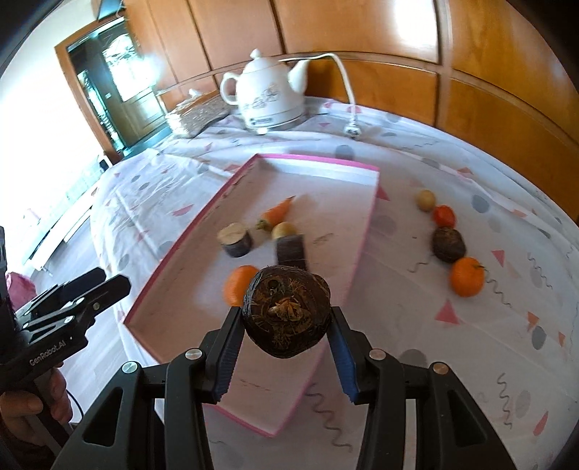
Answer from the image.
If the box drawn around the large orange mandarin near (467,273) is expanded until it covers the dark brown round root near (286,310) too, which vertical edge of the box stays where it was, the right or left one?
Answer:
right
To push the large orange mandarin near (467,273) closer to the short orange carrot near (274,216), which way in the camera image should the gripper shove it, left or right?
Answer:
left
Suppose the dark brown round root were placed in the large orange mandarin near (467,273)'s spot. Would it appear smaller in the camera image than it does now?
Answer:
yes
